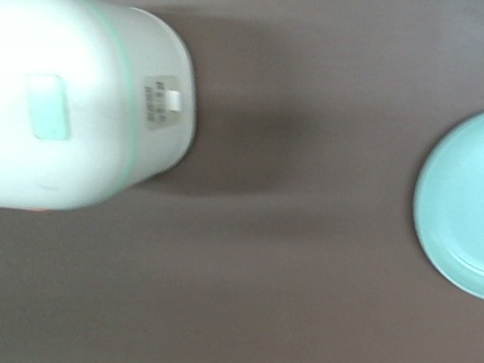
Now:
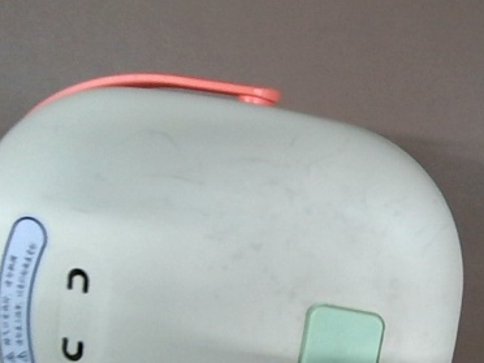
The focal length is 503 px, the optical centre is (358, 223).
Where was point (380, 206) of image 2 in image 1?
[48, 21]
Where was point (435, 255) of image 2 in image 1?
[87, 45]
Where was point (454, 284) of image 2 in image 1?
[107, 61]
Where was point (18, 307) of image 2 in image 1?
out of view
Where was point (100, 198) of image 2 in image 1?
out of view
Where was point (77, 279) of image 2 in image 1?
out of view
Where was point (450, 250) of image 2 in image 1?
[101, 44]
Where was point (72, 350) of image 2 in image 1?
out of view
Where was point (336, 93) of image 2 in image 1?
out of view
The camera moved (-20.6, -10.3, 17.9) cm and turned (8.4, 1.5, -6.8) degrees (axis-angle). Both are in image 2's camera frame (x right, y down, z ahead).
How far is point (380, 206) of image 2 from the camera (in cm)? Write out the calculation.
In image 1: (48, 21)
Lens distortion: small
With the camera's turn undone = (48, 21) rotated by (-8.4, -1.5, 6.8) degrees = (67, 66)
Parallax in x = 67 − 380 = -313 px
Pixels from centre = 67 − 358 = -291 px
Depth = (focal length × move right − pixels from centre × move ahead) ÷ parallax = (503 × (-20.6) − (-291) × 17.9) ÷ (-313) = (-10361.8 − (-5208.9)) ÷ (-313) = -5152.9 ÷ (-313) = 16.5 cm
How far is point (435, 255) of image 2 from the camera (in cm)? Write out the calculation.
In image 1: (87, 45)
Lens distortion: small
With the camera's turn undone = (87, 45) rotated by (-8.4, -1.5, 6.8) degrees = (100, 92)
Parallax in x = 100 − 435 = -335 px
Pixels from centre = 100 − 358 = -258 px
Depth = (focal length × move right − pixels from centre × move ahead) ÷ parallax = (503 × (-20.6) − (-258) × 17.9) ÷ (-335) = (-10361.8 − (-4618.2)) ÷ (-335) = -5743.6 ÷ (-335) = 17.1 cm
